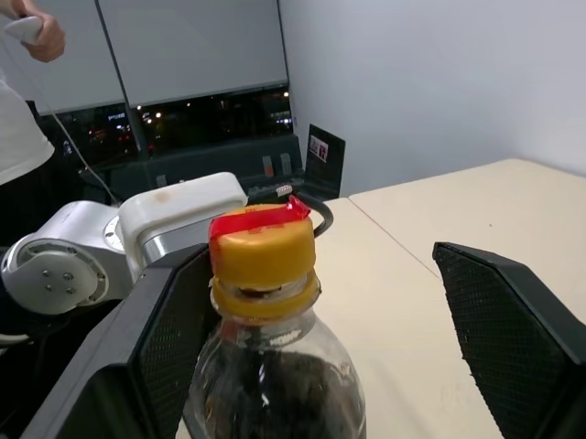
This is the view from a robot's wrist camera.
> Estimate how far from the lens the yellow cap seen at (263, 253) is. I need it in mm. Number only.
84
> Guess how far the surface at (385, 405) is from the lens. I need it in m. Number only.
0.283
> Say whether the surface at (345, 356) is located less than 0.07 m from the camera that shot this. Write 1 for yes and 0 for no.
0
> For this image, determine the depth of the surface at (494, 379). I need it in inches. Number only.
2.9
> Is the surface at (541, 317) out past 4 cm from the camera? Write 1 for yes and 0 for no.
1
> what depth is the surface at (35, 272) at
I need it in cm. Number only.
22.2
